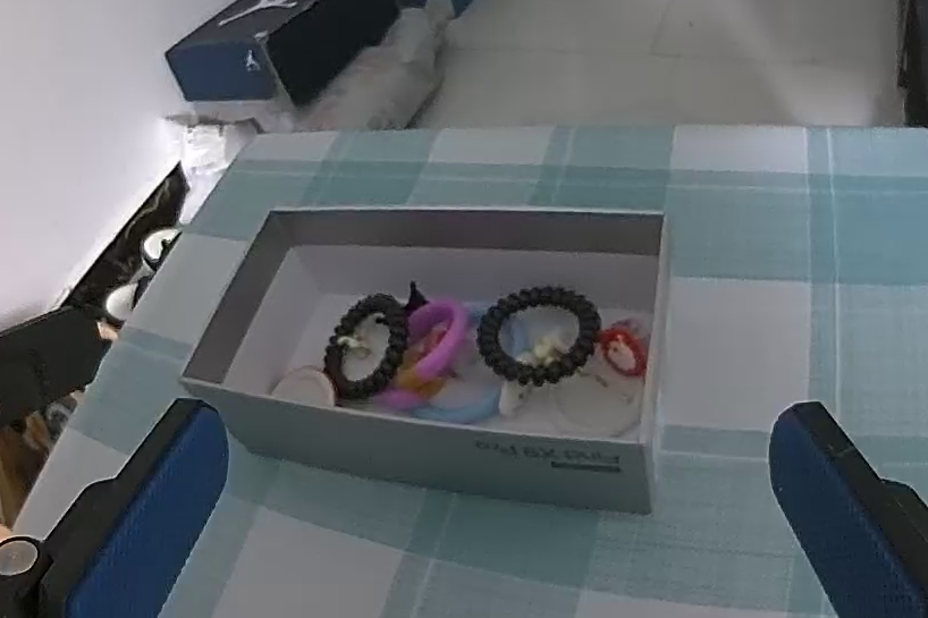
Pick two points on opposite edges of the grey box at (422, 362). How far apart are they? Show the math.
Actual span ≈ 11.3 cm
Opposite edges: (415, 483), (433, 208)
Span in pixels = √((433 − 415)² + (483 − 208)²) = 276 px
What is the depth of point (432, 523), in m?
0.26
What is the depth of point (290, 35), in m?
1.03
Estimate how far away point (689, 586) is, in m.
0.21
